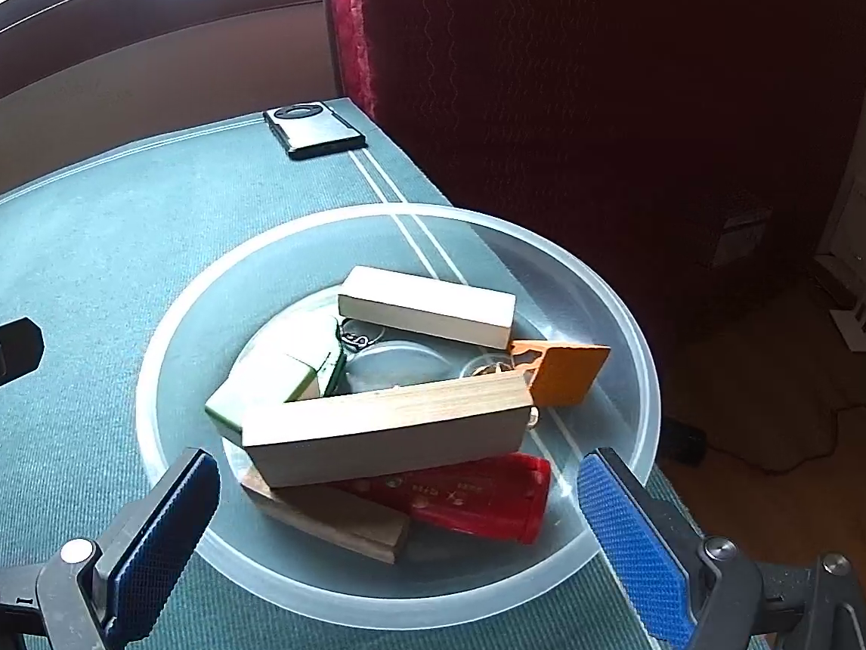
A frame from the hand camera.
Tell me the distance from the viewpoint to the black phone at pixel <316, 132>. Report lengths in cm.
Depth: 43.9 cm.
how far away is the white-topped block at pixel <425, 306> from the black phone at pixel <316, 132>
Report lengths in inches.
approx 11.6 in
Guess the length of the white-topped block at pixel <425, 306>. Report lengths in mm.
90 mm or so.
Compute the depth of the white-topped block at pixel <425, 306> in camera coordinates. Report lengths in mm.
231 mm.
